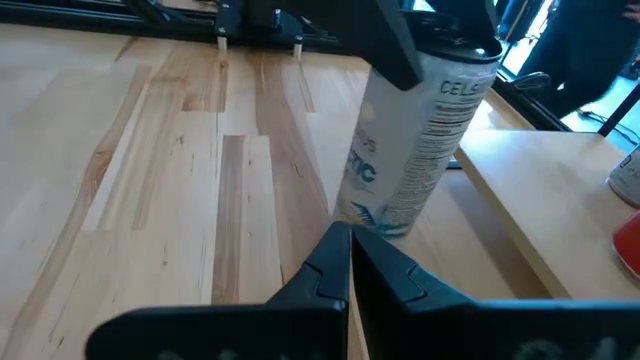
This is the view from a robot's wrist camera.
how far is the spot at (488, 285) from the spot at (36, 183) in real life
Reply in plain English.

I'd say 34.5 centimetres.

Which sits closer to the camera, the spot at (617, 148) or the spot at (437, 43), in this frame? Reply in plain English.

Pretty sure it's the spot at (437, 43).

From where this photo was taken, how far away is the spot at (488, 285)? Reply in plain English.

Around 24.1 centimetres.

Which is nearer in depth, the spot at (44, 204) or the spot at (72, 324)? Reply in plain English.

I'd say the spot at (72, 324).

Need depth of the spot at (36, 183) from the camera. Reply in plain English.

I'd estimate 23.7 centimetres.

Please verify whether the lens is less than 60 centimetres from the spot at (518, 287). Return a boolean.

true

